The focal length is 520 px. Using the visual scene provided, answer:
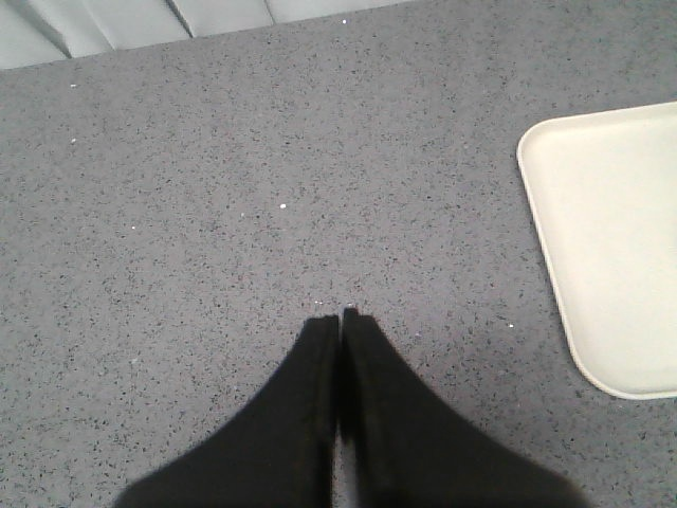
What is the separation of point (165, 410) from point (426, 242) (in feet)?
0.749

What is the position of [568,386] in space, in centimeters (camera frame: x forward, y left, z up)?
(33.9, -14.8, -10.1)

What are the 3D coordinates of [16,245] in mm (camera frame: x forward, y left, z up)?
(467, 288, -13)

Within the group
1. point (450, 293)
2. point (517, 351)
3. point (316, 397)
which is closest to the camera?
point (316, 397)

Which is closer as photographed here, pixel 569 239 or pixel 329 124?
pixel 569 239

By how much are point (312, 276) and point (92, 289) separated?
185 millimetres

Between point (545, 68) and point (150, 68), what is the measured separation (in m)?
0.393

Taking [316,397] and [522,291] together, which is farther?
[522,291]

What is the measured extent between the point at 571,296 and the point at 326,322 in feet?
0.980

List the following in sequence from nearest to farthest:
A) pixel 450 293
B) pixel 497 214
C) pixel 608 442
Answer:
pixel 608 442 < pixel 450 293 < pixel 497 214

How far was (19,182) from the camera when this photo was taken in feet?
1.647

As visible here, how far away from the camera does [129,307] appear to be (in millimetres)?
418

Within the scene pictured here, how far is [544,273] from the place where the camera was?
1.239 feet

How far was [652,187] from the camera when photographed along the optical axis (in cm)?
39.4

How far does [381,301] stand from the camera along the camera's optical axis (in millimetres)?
387

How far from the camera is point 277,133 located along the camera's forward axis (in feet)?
1.580

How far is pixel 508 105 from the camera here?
455 millimetres

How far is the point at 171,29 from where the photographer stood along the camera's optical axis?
54.9cm

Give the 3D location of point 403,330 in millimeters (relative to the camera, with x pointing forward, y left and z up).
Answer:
(374, -46, -72)

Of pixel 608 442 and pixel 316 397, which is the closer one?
pixel 316 397

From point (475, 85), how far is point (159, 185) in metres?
0.301

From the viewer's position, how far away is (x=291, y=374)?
0.091 m

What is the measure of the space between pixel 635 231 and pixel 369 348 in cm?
34.9
